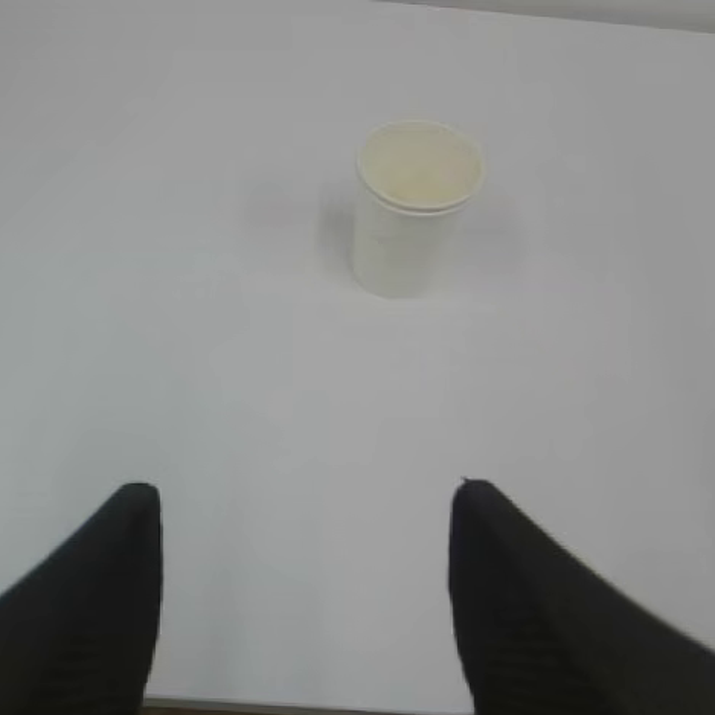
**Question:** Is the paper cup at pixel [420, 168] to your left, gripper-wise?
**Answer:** no

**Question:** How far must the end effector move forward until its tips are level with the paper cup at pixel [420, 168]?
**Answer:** 14.1 in

